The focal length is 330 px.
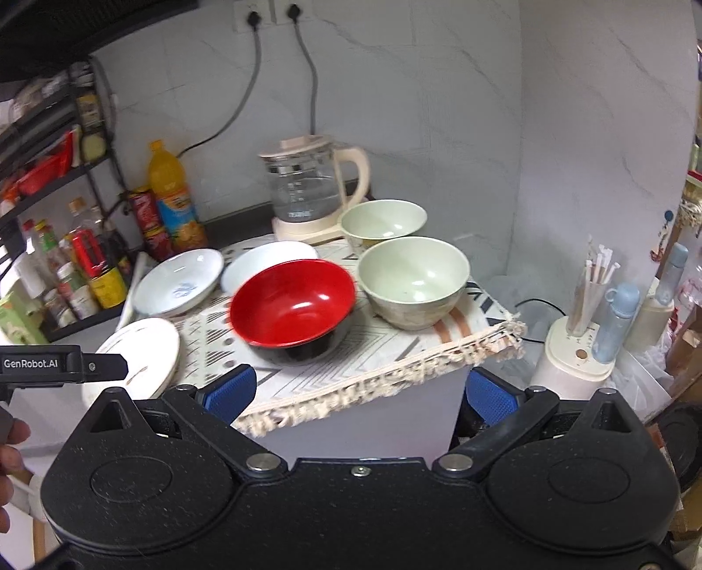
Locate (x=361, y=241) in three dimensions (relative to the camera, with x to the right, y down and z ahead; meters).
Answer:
(0.002, -0.072, 0.502)

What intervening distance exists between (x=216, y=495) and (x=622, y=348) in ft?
3.499

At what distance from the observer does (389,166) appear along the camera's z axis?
32.09 inches

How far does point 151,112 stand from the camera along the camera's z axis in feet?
1.719

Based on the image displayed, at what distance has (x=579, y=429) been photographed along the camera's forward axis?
6.0 cm

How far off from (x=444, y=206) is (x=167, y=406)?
0.970m

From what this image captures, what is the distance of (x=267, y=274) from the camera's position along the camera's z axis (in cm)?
44.9

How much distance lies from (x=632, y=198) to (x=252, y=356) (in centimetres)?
90.8

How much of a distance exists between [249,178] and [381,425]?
0.607m

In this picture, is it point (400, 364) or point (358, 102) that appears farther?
point (358, 102)

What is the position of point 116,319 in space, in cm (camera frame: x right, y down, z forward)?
(-50.3, 6.5, 53.3)

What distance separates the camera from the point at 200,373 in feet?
1.335

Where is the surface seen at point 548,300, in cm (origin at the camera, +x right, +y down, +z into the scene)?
(66.8, 4.1, 102.6)

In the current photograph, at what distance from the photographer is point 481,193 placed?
96.9 cm

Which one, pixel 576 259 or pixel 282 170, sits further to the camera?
pixel 576 259

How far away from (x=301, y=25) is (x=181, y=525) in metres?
0.796

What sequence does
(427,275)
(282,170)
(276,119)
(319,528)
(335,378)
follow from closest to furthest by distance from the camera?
1. (319,528)
2. (335,378)
3. (427,275)
4. (282,170)
5. (276,119)

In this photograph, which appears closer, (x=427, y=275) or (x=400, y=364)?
(x=400, y=364)

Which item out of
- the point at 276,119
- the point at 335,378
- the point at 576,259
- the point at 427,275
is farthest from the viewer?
the point at 576,259

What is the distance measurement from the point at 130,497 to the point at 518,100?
113.2 cm

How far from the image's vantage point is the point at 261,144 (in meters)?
0.669

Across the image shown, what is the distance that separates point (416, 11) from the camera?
1.901 ft

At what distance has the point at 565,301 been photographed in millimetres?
942
